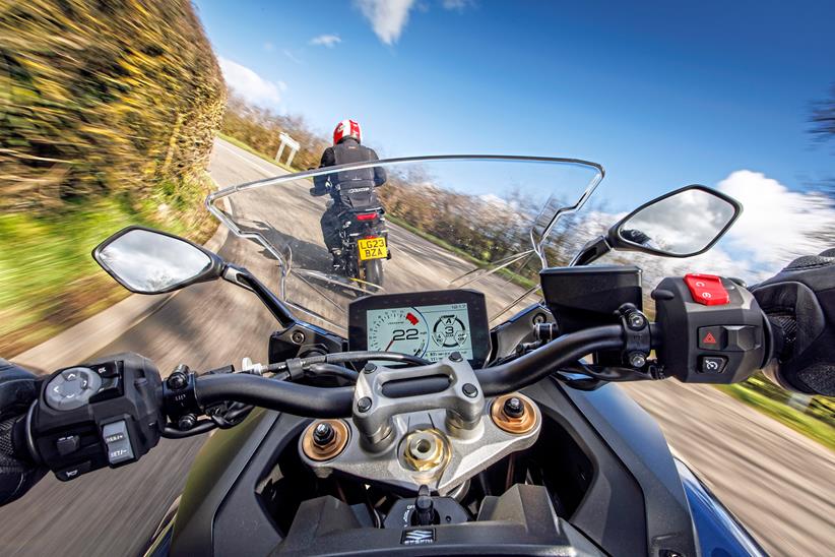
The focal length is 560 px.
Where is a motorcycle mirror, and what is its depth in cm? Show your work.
Position in the image: (668, 225)
Edge pixels: (571, 261), (740, 204)
Size in the image = √((740 - 571)² + (261 - 204)²) = 178 px
True size ≈ 19.8 cm
Distance from the camera = focal length × true size / size in the image = 560 × 19.8 / 178 = 62.3 cm
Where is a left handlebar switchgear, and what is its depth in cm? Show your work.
Position in the image: (98, 415)
Edge pixels: (33, 451), (161, 379)
Size in the image = √((161 - 33)² + (451 - 379)²) = 147 px
True size ≈ 10.6 cm
Distance from the camera = focal length × true size / size in the image = 560 × 10.6 / 147 = 40.4 cm
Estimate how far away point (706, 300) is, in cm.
42.3
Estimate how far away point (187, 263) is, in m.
0.61
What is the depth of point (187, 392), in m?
0.43
